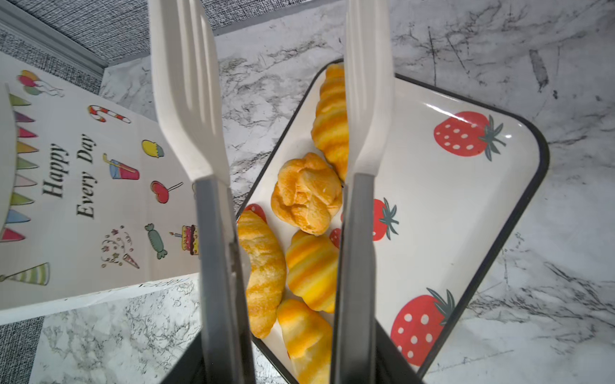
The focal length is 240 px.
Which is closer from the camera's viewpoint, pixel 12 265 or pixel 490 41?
pixel 12 265

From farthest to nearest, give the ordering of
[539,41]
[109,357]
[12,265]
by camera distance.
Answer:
[109,357] → [539,41] → [12,265]

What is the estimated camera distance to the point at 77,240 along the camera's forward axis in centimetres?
20.2

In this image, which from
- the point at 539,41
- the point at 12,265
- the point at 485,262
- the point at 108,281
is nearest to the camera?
the point at 12,265

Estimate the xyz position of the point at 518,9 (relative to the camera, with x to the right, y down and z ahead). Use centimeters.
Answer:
(23.6, -19.2, 27.1)

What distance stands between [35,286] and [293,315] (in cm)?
22.4

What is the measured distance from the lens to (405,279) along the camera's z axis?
0.884 ft

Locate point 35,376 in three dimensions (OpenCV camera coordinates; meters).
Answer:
(-0.542, 0.344, 0.462)

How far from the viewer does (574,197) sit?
0.236m

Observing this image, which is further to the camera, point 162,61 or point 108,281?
point 108,281

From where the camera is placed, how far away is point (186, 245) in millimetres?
313

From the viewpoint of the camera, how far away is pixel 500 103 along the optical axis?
0.265 meters

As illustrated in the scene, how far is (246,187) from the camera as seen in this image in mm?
360

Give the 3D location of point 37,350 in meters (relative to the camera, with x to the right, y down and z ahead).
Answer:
(-0.550, 0.303, 0.472)

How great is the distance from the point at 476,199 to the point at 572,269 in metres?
0.088

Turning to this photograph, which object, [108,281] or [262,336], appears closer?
[108,281]

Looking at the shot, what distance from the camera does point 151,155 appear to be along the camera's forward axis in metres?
0.308

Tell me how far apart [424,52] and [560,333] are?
297mm

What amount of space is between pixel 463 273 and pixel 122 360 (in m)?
0.513

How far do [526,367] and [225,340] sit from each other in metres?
0.296

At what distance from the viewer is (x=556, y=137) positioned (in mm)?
246

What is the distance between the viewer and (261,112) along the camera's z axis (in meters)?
0.371

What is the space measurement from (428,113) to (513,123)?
0.076 meters
